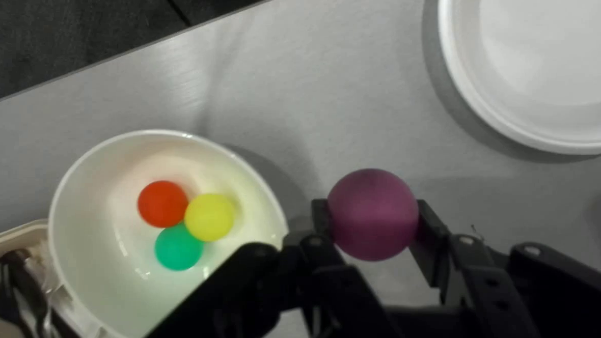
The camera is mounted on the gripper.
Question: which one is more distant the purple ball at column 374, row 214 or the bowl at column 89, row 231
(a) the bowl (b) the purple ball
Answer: (a) the bowl

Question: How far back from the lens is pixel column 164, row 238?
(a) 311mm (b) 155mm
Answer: (a) 311mm

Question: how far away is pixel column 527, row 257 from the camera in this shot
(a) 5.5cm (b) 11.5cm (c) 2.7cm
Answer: (b) 11.5cm

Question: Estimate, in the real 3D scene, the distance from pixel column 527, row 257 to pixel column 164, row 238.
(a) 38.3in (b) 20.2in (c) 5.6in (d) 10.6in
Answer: (d) 10.6in

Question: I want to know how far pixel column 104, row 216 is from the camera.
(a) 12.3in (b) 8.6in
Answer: (a) 12.3in

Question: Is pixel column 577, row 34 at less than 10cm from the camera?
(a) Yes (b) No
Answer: (b) No

